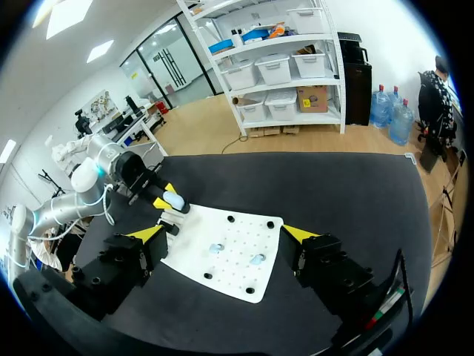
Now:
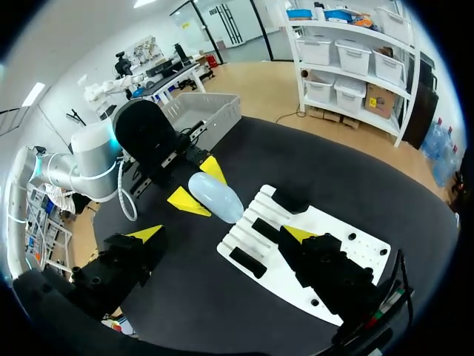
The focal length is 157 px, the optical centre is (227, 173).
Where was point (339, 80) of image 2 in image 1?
[270, 95]
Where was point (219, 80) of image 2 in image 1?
[170, 125]
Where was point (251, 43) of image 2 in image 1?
[195, 82]
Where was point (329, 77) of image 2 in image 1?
[261, 95]
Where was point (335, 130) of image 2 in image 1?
[278, 142]
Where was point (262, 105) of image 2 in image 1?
[209, 140]
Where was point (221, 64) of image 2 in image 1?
[170, 108]
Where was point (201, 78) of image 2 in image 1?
[152, 127]
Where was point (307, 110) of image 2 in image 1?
[249, 132]
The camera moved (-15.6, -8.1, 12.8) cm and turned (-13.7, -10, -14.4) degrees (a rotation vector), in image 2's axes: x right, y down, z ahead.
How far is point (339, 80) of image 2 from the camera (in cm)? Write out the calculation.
In image 1: (270, 95)
Lens distortion: too large to triangulate
Estimated depth ≈ 99.7 cm
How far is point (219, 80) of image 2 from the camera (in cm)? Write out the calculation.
In image 1: (170, 125)
Lens distortion: too large to triangulate
Estimated depth ≈ 279.8 cm
